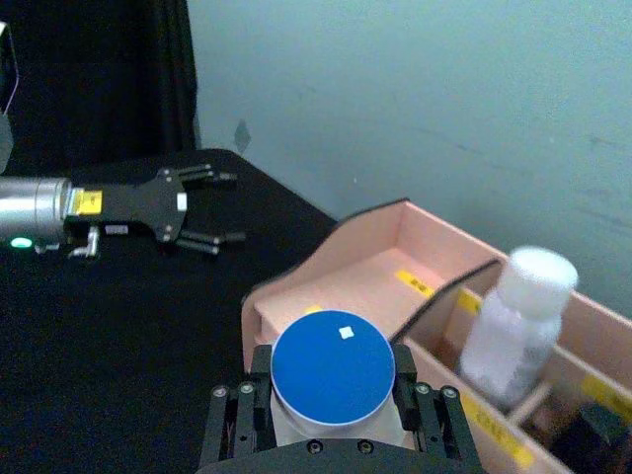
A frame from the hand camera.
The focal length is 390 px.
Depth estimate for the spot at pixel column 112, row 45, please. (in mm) Around 804 mm.
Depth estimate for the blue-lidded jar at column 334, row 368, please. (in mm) Around 143 mm.
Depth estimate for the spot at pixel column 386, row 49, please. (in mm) Around 465 mm.
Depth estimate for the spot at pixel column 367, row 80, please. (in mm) Around 502 mm.
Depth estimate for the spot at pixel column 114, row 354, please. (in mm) Around 371 mm.
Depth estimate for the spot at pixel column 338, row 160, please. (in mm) Around 594 mm.
